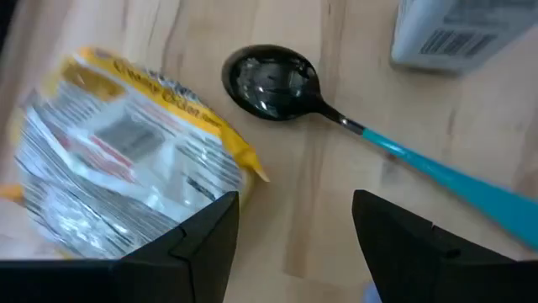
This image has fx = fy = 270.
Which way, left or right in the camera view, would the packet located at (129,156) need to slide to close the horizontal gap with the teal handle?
Right
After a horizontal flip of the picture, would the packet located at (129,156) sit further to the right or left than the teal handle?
Right
